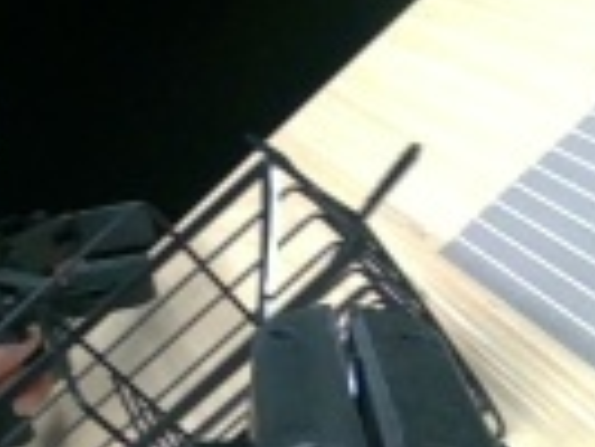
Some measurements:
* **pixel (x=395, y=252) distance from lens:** 499 mm
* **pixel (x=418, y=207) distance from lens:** 511 mm
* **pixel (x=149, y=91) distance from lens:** 1223 mm
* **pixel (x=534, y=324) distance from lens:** 421 mm
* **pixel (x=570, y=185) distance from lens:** 464 mm
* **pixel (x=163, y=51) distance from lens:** 1212 mm
